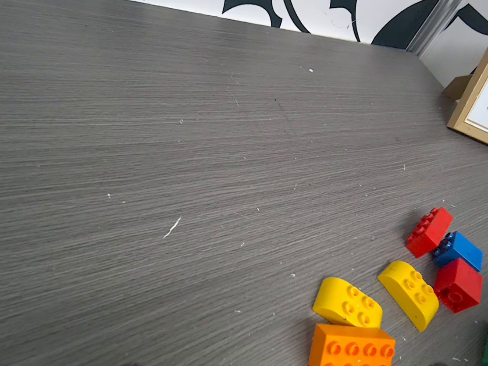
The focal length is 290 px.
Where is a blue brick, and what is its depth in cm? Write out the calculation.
Pixel: (454, 249)
Edges: (438, 247), (482, 253)
Apparent size = √((482 − 438)² + (253 − 247)²) = 44 px
Actual size ≈ 5.1 cm
Distance = focal length × actual size ÷ apparent size = 290 × 5.1 ÷ 44 = 33.6 cm
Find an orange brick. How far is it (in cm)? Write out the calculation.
Pixel: (351, 353)
Edges: (310, 351), (393, 356)
Apparent size = √((393 − 310)² + (356 − 351)²) = 83 px
Actual size ≈ 6.6 cm
Distance = focal length × actual size ÷ apparent size = 290 × 6.6 ÷ 83 = 23.1 cm
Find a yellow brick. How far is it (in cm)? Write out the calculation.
Pixel: (401, 279)
Edges: (398, 303), (425, 282)
Apparent size = √((425 − 398)² + (303 − 282)²) = 34 px
Actual size ≈ 3.6 cm
Distance = focal length × actual size ÷ apparent size = 290 × 3.6 ÷ 34 = 30.7 cm
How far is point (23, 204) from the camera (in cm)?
21.5
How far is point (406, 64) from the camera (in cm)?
67.4
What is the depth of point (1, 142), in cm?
23.3
